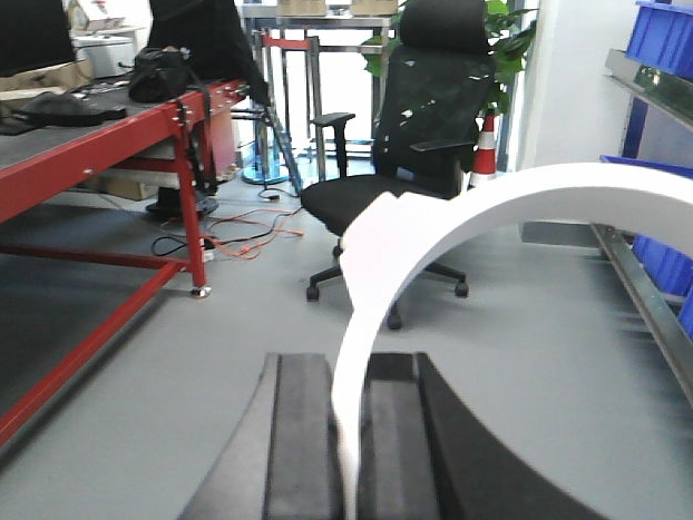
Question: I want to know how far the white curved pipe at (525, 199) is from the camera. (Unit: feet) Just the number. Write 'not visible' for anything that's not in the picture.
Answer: 0.4

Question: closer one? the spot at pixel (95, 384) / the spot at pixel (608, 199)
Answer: spot at pixel (608, 199)

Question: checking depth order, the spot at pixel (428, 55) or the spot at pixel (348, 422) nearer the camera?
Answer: spot at pixel (348, 422)

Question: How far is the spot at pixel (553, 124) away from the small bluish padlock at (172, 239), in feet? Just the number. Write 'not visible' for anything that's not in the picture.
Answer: not visible

